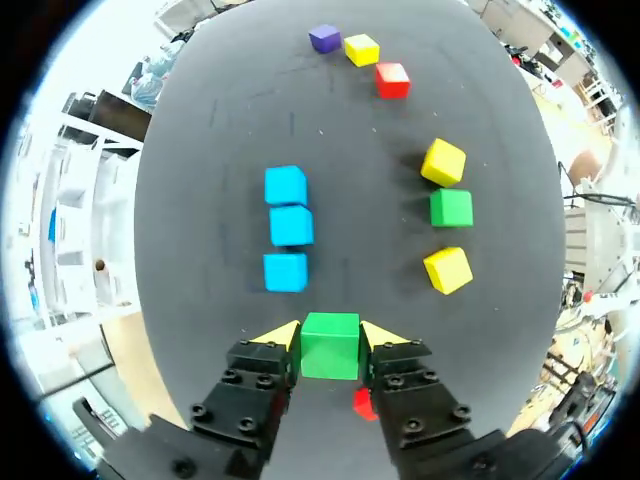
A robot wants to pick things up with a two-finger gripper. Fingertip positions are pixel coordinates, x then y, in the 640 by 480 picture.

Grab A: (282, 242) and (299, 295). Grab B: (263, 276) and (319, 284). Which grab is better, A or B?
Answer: B

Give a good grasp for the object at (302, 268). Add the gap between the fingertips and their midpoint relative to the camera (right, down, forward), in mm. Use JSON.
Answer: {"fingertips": [[258, 276], [323, 256]], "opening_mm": 69, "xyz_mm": [-38, 22, 195]}

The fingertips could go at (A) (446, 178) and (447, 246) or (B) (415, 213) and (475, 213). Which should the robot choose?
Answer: B

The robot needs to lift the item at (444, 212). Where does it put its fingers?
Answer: [[411, 211], [478, 212]]

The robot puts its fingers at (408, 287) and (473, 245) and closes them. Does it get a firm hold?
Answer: Yes

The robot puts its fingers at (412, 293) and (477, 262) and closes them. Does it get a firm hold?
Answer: Yes

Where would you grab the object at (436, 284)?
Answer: [[433, 236], [453, 297]]

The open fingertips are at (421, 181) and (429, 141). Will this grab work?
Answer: Yes

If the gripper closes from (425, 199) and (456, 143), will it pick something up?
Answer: No

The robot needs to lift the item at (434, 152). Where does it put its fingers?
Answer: [[414, 154], [463, 180]]

